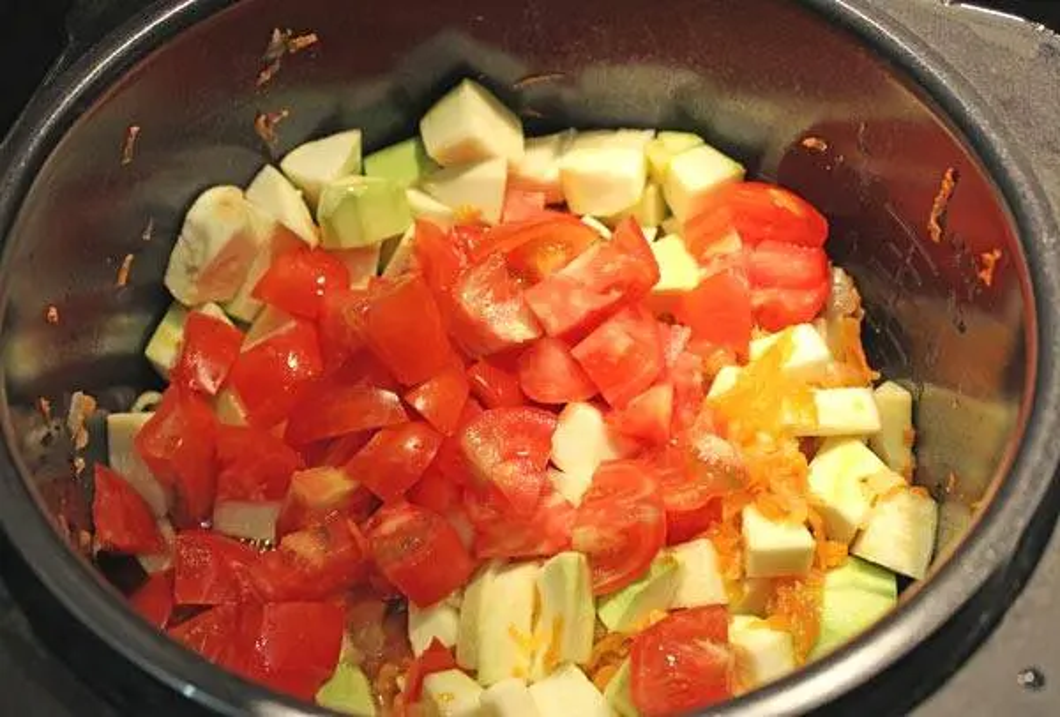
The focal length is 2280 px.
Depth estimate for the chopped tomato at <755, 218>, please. 53 centimeters
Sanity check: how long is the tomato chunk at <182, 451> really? 3 centimeters
